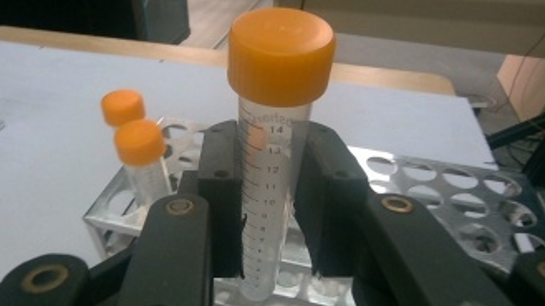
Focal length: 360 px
Which appears later when sweeping across the photo from right to left, the orange cap located at column 282, row 38 or the orange-capped tube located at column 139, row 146?
A: the orange-capped tube
B: the orange cap
=> A: the orange-capped tube
If the orange cap located at column 282, row 38 and the orange-capped tube exchange spots in this image, where does the orange-capped tube sit relative to the orange cap located at column 282, row 38, left or right?
A: left
B: right
=> B: right
